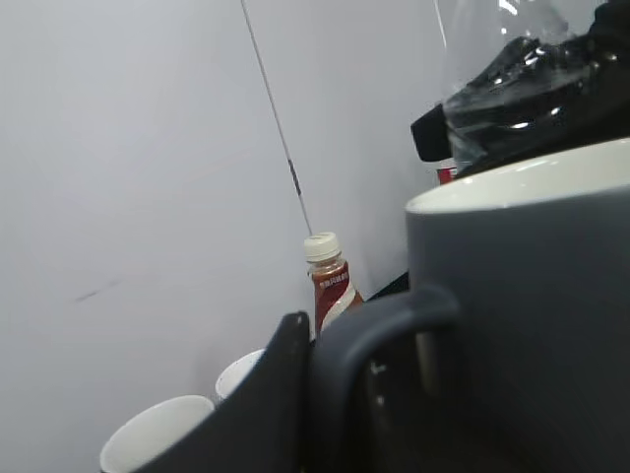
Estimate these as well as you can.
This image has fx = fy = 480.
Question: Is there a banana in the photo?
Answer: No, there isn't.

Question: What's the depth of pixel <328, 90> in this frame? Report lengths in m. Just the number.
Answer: 0.681

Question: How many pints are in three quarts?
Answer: Six pints.

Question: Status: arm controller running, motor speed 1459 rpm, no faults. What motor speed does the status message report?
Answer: The reported motor speed is 1459 rpm.

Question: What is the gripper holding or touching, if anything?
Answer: A dark grey mug is very close to the gripper, but it isn't clear whether the gripper is holding it.

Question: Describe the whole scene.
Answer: A large dark grey mug with a pale rim fills the right side, very close to the camera, with its curved handle facing left. Behind it are white round rims that look like cups or bowls, and a reddish-brown bottle with a whitish cap. Something black with clear plastic is at the upper right, and the background is a plain pale grey surface with a thin dark line.

